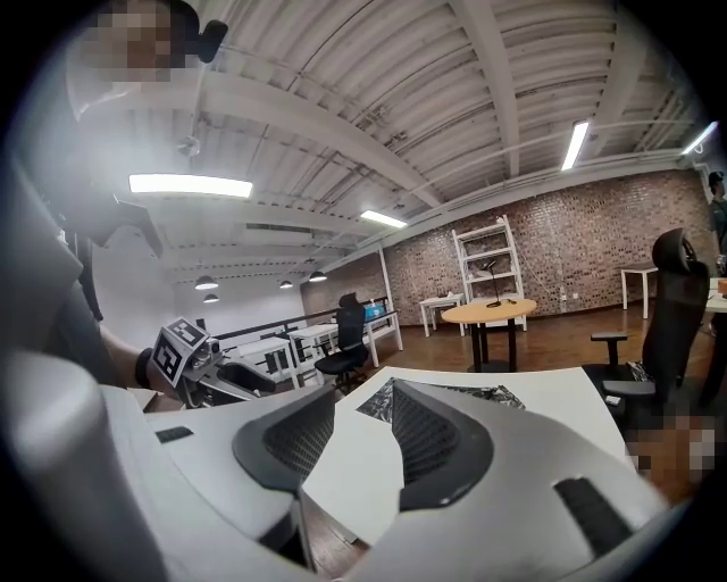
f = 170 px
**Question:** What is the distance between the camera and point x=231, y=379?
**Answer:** approximately 9.5 in

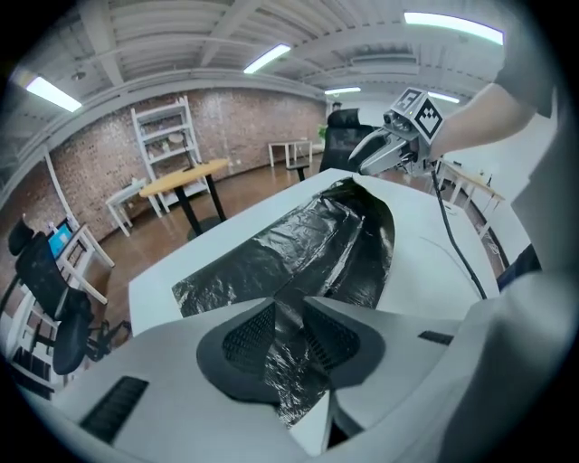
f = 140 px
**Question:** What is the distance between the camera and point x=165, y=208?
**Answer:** approximately 83.7 in

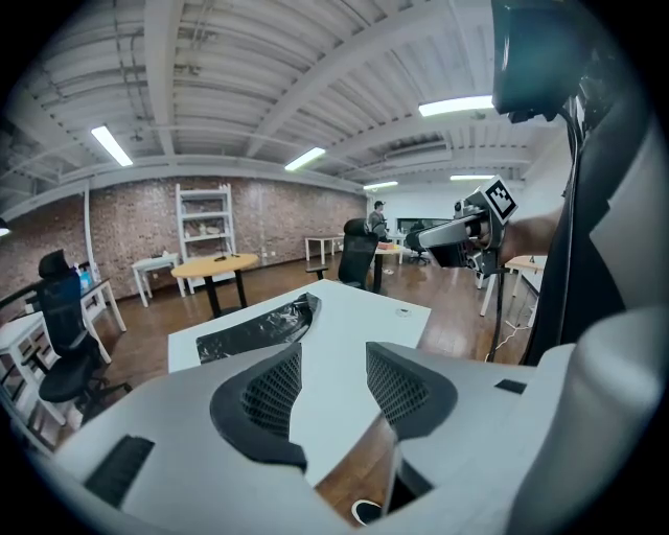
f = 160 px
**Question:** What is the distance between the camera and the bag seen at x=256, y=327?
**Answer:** approximately 19.9 in

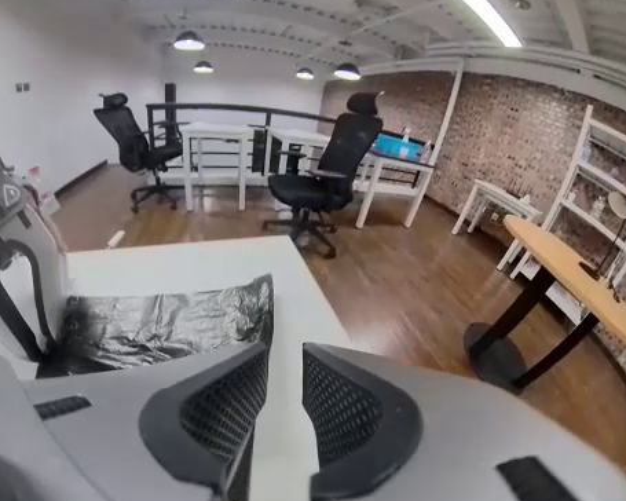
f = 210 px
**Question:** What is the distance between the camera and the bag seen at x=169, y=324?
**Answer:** approximately 6.3 in

